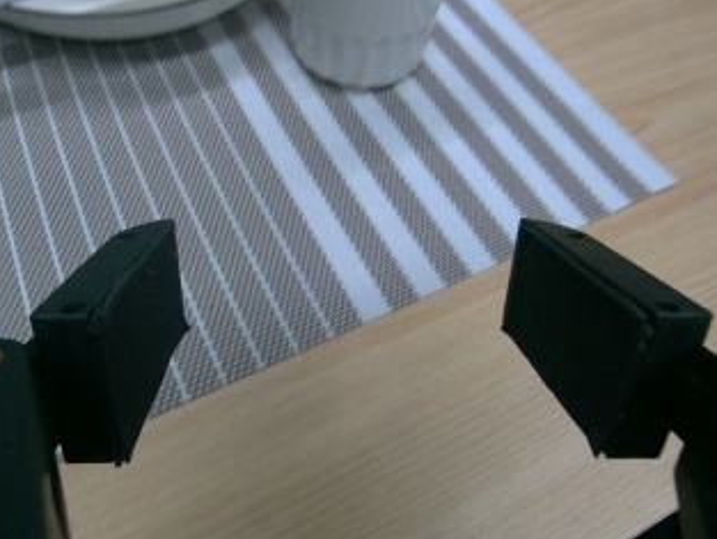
**Question:** what depth is pixel [69, 473] at
**Answer:** 13.9 cm

**Question:** How much farther into the scene does pixel [686, 283] lie than pixel [546, 239]?
**Answer:** 9.7 cm

**Question:** How much distance separates the camera from pixel [198, 127]?
**Answer:** 20.6 cm

**Question:** What's the camera depth reading for pixel [470, 434]?
**Answer:** 16.0 cm

**Question:** Need depth of pixel [564, 469] from the camera.
**Answer:** 15.9 cm

**Question:** What's the distance to pixel [667, 202] from the camera position?
**Answer:** 21.6 cm

